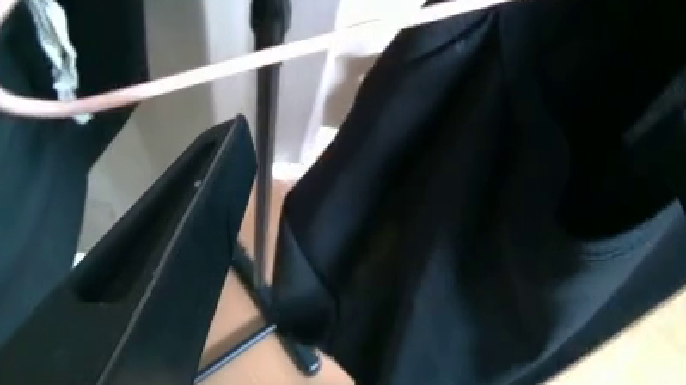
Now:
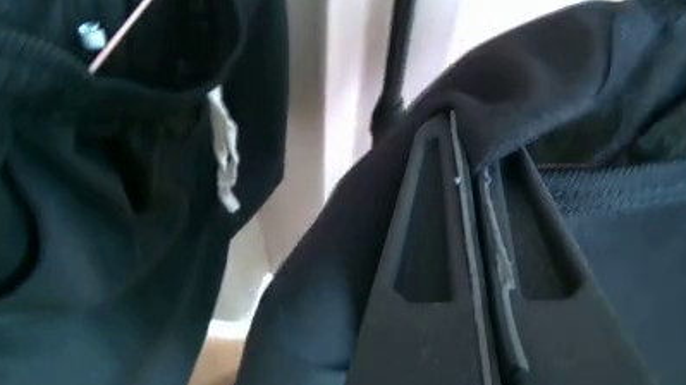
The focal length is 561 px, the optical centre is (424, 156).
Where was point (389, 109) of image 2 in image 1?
out of view
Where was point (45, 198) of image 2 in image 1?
out of view
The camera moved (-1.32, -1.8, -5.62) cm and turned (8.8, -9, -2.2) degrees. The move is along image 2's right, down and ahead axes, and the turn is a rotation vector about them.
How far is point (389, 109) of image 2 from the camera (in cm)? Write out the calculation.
In image 1: out of view, so can't triangulate
Depth ≈ 55.7 cm
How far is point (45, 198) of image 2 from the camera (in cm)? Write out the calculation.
In image 1: out of view, so can't triangulate
Depth ≈ 25.6 cm
